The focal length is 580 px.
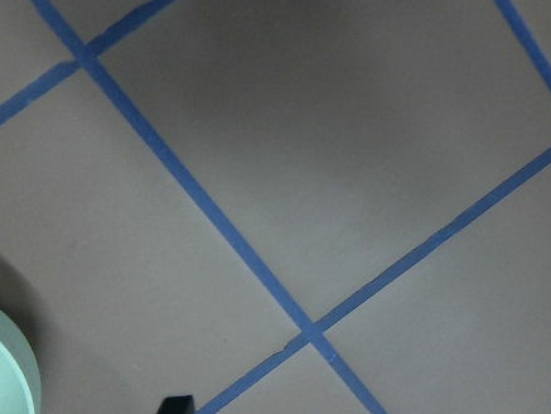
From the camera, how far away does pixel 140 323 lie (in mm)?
402

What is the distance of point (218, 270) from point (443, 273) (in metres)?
0.159

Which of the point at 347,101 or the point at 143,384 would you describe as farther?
the point at 143,384

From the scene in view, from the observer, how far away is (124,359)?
40.6 cm

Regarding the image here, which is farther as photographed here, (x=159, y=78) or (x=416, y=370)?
(x=416, y=370)

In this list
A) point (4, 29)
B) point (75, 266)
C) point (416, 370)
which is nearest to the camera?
point (4, 29)

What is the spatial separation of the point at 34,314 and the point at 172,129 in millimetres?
150

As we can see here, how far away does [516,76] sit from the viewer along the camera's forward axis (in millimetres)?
390

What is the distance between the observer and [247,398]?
417mm

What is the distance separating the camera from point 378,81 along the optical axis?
1.258ft

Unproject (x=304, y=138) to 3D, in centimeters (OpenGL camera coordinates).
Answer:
(1.9, 4.6, -38.7)

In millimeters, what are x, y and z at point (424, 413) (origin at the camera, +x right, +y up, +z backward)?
(111, -153, -430)

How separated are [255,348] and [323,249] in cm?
8.4

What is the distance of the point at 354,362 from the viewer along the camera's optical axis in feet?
1.370

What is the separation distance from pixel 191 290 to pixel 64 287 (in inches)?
3.15

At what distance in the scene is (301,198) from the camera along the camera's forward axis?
39.4 centimetres

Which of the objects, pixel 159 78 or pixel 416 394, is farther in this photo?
pixel 416 394

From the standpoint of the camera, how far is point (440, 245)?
40.8 cm

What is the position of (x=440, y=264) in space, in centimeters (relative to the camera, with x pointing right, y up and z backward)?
(11.8, -4.1, -41.1)

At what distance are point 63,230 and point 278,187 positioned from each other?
0.139 m

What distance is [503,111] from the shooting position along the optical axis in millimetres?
394

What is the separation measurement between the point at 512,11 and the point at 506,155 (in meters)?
0.098

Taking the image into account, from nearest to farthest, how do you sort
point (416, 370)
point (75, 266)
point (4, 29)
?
point (4, 29) → point (75, 266) → point (416, 370)
